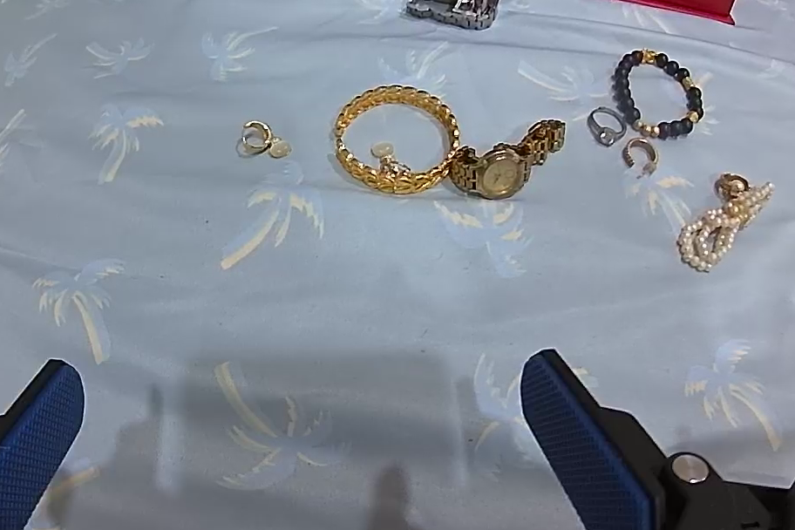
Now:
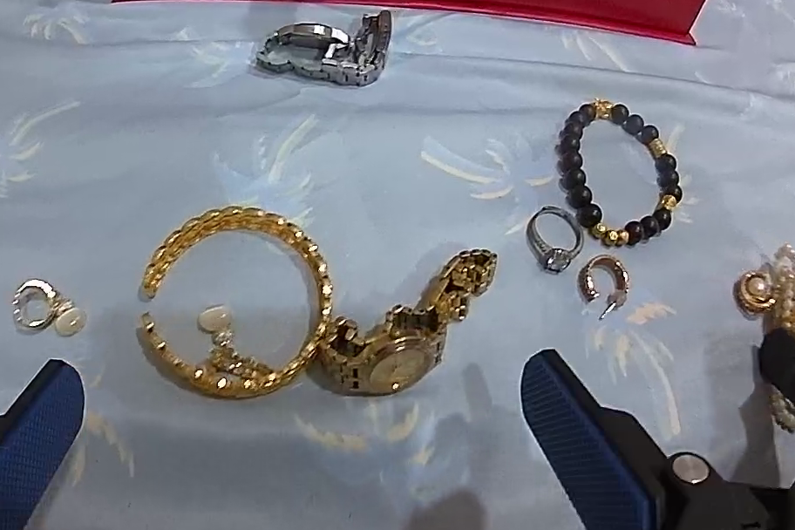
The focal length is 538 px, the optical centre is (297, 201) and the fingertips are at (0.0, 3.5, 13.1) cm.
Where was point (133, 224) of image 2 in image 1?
[323, 98]
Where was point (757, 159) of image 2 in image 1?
[773, 104]
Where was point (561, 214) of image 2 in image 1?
[612, 113]
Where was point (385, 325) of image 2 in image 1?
[493, 152]
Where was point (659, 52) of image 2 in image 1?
[699, 25]
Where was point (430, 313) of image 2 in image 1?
[522, 146]
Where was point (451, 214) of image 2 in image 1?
[536, 106]
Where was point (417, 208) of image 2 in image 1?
[513, 100]
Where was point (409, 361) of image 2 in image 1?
[508, 172]
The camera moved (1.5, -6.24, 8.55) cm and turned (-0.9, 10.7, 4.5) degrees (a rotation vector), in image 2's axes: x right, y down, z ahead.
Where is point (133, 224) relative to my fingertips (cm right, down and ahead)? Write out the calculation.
Same point in image 1: (323, 98)
Lens distortion: small
With the camera's turn undone = (323, 98) rotated by (0.9, -10.7, -4.5) degrees = (213, 90)
Parallax in y = 90 - 224 = -134 px
Pixels from centre = 90 - 201 = -111 px
Depth = (focal length × move down - pixels from centre × move ahead) / parallax = (538 × (-6.24) - (-111) × 8.55) / (-134) = (-3357.12 - (-949.05)) / (-134) = -2408.07 / (-134) = 18.0 cm
Right of the camera ≈ -5.7 cm
Down from the camera ≈ 0.8 cm
Offset = (right, down, depth) - fingertips = (-5.7, 0.8, 18.0) - (0.0, 3.5, 13.1) = (-5.7, -2.7, 4.9) cm
Would closing now pinch that exact spot? no
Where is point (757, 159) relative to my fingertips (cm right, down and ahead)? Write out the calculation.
Same point in image 1: (773, 104)
Lens distortion: too large to triangulate
Depth ≈ 18.5 cm
Right of the camera ≈ 21.8 cm
Down from the camera ≈ -2.0 cm
Offset = (right, down, depth) - fingertips = (21.8, -2.0, 18.5) - (0.0, 3.5, 13.1) = (21.8, -5.5, 5.4) cm
Would closing now pinch that exact spot? no
